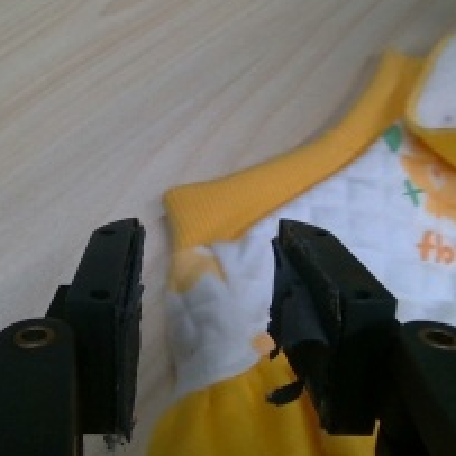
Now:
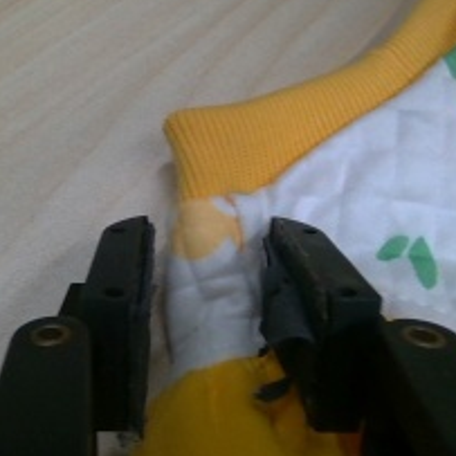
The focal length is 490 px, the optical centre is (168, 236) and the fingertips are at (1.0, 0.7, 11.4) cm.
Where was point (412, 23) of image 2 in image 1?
[358, 108]
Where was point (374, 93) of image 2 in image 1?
[327, 164]
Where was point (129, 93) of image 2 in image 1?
[135, 168]
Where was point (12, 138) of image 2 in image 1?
[44, 204]
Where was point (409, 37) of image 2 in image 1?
[356, 119]
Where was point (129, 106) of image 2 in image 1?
[135, 179]
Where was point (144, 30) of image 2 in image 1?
[147, 113]
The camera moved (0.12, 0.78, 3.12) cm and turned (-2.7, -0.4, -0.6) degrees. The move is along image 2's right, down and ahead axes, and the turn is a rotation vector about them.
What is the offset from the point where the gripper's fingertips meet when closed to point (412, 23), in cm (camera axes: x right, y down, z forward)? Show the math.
Same point in image 1: (358, 108)
Lens distortion: small
Without the rotation = (358, 108) rotated by (2.7, 0.4, 0.6) degrees = (366, 85)
Shift in y = 85 - 23 = 62 px
Pixels from centre = 85 - 236 = -151 px
Depth = (focal length * move down - pixels from centre * move ahead) / shift = (490 * 0.78 - (-151) * 3.12) / 62 = (382.2 - (-471.12)) / 62 = 853.32 / 62 = 13.8 cm
Right of the camera = (x - centre x) * depth / focal length = (412 - 168) * 13.8 / 490 = 6.9 cm
Down from the camera = (y - centre y) * depth / focal length = (23 - 236) * 13.8 / 490 = -6.0 cm
From the fingertips = (right, down, depth) - fingertips = (6.9, -6.0, 13.8) - (1.0, 0.7, 11.4) = (5.9, -6.7, 2.4) cm
If I closed now, would that point be between the fingertips? no
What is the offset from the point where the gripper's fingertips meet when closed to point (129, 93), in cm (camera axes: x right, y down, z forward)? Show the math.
Same point in image 1: (135, 168)
Lens distortion: small
Without the rotation = (135, 168) rotated by (2.7, 0.4, 0.6) degrees = (139, 144)
Shift in y = 144 - 93 = 51 px
Pixels from centre = 144 - 236 = -92 px
Depth = (focal length * move down - pixels from centre * move ahead) / shift = (490 * 0.78 - (-92) * 3.12) / 51 = (382.2 - (-287.04)) / 51 = 669.24 / 51 = 13.1 cm
Right of the camera = (x - centre x) * depth / focal length = (129 - 168) * 13.1 / 490 = -1.0 cm
Down from the camera = (y - centre y) * depth / focal length = (93 - 236) * 13.1 / 490 = -3.8 cm
From the fingertips = (right, down, depth) - fingertips = (-1.0, -3.8, 13.1) - (1.0, 0.7, 11.4) = (-2.0, -4.5, 1.7) cm
If I closed now, would that point be between the fingertips? no
